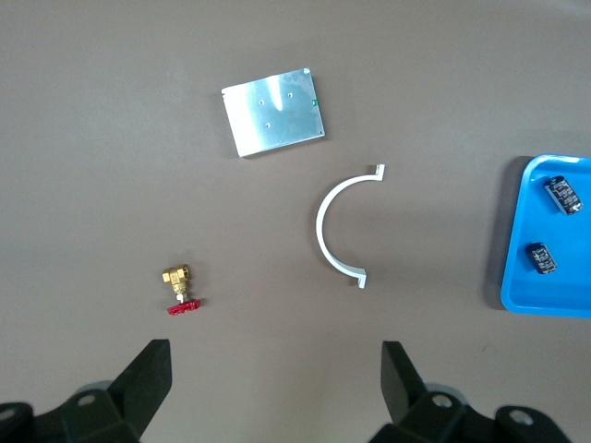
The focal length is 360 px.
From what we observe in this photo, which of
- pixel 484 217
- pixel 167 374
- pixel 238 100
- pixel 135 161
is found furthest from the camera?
pixel 484 217

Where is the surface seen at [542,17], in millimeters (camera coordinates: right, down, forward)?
(377, -321, 550)

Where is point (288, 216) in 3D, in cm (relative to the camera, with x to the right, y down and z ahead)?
(-1.6, -1.5, 58.0)

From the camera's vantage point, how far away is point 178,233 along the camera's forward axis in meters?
0.58

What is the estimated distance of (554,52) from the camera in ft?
1.83

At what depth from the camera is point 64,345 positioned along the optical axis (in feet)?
1.96

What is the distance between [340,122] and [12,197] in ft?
1.73

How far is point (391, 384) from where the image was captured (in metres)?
0.13

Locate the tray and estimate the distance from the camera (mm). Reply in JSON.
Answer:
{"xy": [517, 276], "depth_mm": 611}

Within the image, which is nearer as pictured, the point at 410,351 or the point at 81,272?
the point at 81,272

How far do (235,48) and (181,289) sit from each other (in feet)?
1.25

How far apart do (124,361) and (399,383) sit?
0.61 metres

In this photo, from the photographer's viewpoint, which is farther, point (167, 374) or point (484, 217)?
point (484, 217)

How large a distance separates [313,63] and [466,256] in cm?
40.3

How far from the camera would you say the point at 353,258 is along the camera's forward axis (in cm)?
59.6

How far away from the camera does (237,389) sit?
0.62m

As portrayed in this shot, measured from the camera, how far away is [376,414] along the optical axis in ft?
2.12

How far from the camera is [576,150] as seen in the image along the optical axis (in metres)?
0.58
